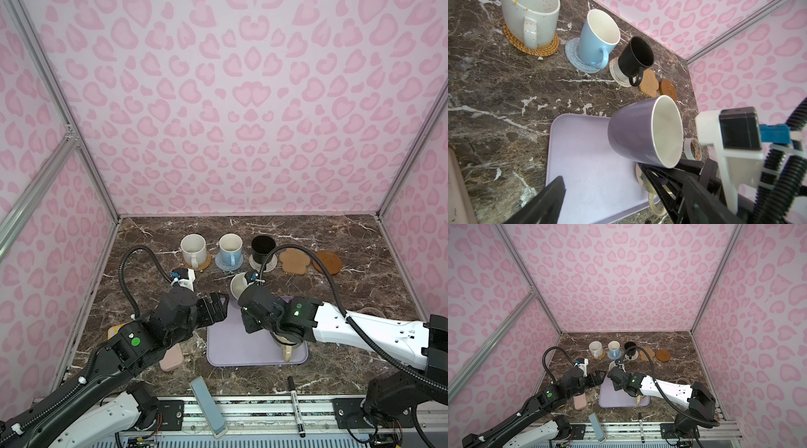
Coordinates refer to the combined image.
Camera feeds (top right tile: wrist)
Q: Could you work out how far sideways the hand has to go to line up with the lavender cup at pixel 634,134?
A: Approximately 1.6 centimetres right.
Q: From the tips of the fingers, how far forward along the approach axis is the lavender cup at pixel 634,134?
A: Roughly 6.5 centimetres.
